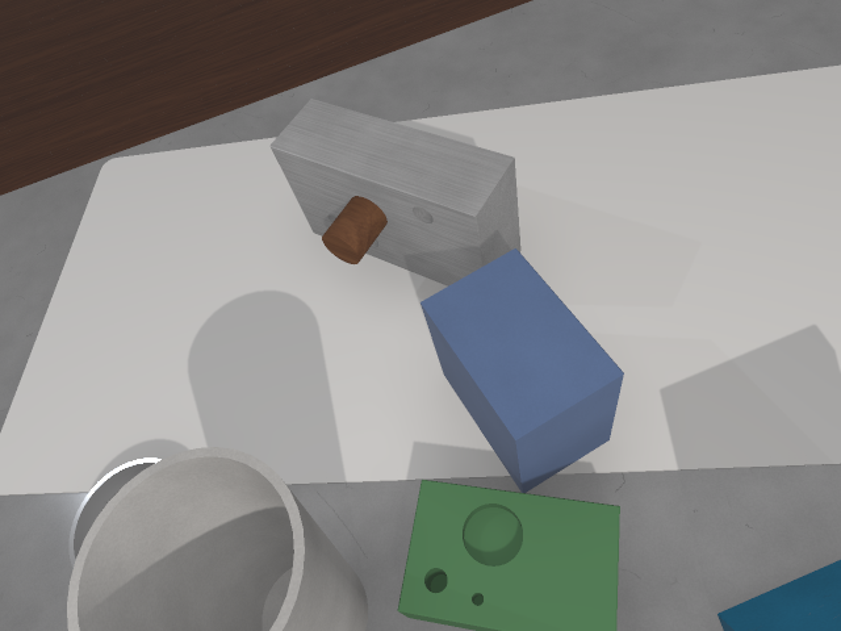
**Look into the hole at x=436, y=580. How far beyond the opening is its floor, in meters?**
0.015

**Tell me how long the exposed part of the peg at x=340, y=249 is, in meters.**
0.026

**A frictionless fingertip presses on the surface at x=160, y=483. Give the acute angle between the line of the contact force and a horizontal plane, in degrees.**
5

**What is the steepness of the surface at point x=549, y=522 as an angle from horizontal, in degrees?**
0

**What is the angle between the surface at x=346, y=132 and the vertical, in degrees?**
90

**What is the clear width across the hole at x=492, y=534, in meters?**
0.024

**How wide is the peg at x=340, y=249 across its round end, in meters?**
0.022

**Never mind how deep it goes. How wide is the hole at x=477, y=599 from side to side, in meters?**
0.005

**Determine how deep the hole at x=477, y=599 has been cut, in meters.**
0.008

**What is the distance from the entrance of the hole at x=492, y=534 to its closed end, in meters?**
0.006

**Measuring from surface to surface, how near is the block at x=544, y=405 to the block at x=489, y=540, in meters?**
0.005

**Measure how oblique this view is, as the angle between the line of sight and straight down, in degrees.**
33

